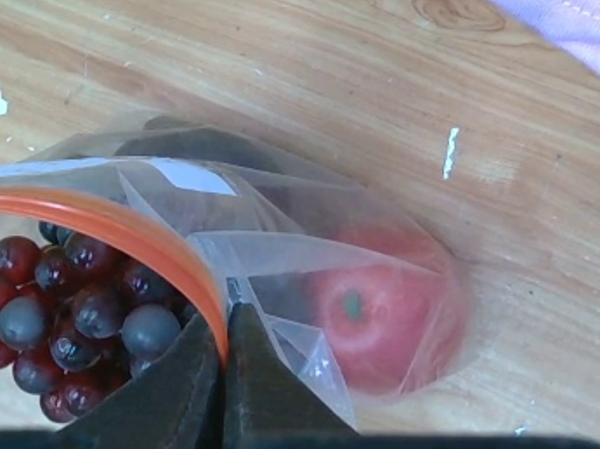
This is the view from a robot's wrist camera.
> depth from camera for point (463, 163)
342 mm
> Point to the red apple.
(377, 314)
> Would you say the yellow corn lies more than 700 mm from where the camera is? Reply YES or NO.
not in frame
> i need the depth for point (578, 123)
334 mm
